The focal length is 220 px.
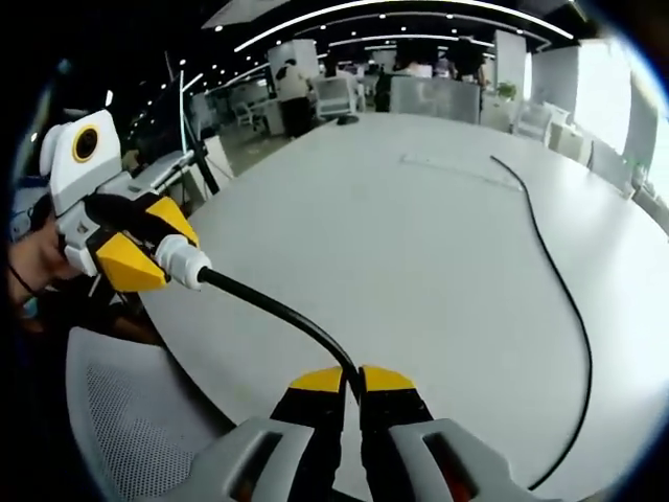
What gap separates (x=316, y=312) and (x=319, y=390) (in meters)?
0.176

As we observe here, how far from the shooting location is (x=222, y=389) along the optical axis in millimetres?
193

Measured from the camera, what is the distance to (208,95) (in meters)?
3.323

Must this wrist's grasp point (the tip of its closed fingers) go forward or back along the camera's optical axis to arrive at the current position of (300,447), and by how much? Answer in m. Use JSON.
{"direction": "back", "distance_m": 0.082}

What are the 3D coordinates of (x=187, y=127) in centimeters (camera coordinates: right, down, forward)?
(-48.1, -40.7, 45.6)

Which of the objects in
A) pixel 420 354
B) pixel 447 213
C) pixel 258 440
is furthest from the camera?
pixel 447 213

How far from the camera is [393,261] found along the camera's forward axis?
11.22 inches

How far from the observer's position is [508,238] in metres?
0.280

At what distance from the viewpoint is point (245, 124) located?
373.6 centimetres

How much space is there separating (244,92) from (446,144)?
5.404m

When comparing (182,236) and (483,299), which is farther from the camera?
(483,299)

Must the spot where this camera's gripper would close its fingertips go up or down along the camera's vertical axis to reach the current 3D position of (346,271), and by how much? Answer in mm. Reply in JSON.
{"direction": "up", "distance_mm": 47}

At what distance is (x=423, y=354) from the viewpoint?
0.651 feet

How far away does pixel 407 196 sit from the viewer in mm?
383

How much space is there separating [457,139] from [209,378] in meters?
0.859

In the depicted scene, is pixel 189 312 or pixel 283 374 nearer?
pixel 283 374

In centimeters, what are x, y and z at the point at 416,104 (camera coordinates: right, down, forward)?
(34.8, -75.7, 83.9)

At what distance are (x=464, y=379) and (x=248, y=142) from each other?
4640mm

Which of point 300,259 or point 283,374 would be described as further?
point 300,259

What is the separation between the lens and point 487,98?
2.002 meters

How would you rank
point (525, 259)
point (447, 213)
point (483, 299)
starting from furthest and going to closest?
point (447, 213), point (525, 259), point (483, 299)

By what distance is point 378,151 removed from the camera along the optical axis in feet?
1.810

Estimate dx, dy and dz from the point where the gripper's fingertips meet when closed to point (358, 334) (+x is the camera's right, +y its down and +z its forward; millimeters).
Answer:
(10, 17, 100)

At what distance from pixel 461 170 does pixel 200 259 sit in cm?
52.7

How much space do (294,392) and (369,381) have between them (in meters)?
0.033

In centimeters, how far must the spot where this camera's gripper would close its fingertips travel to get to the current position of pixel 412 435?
8.1

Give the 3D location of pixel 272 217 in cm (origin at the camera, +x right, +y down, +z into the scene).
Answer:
(-13.7, -8.1, 39.7)
